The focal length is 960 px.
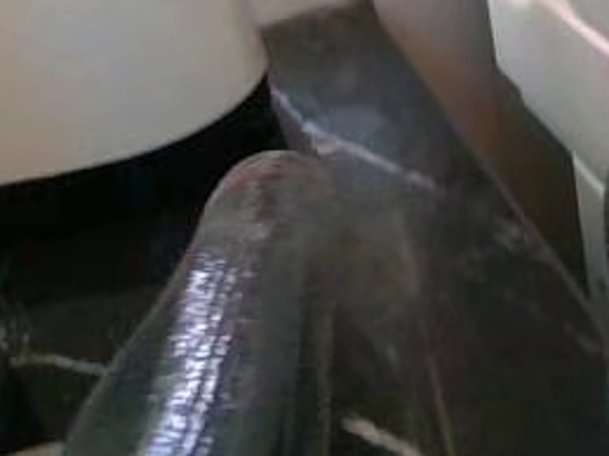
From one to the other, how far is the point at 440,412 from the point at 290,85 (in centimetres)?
23.5

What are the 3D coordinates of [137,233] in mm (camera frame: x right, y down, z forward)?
(-65, 1, 376)

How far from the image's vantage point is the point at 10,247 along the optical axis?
388 millimetres

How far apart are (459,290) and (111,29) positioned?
0.534 ft

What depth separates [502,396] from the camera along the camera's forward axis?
26.8 centimetres

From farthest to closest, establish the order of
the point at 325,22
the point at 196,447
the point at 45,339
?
1. the point at 325,22
2. the point at 45,339
3. the point at 196,447

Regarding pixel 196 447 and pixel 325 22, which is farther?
pixel 325 22

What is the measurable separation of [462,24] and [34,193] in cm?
29.4

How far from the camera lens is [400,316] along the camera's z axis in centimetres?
30.5

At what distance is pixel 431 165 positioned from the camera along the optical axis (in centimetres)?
37.8

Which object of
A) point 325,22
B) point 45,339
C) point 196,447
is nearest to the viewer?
point 196,447

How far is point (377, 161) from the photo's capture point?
1.274 ft

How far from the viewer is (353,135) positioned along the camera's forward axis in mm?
408

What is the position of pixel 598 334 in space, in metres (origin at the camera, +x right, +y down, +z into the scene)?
(0.088, 0.032, 0.280)

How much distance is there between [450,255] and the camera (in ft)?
1.070

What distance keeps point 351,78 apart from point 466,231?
0.148 m

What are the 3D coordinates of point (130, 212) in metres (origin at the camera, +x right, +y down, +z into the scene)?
(-0.070, -0.007, 0.389)

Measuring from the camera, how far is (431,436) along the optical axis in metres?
0.262

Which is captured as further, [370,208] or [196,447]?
[370,208]

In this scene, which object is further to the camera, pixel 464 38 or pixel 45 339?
pixel 464 38

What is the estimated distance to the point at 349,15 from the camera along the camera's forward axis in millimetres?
532

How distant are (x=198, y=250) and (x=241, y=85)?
1.107 ft
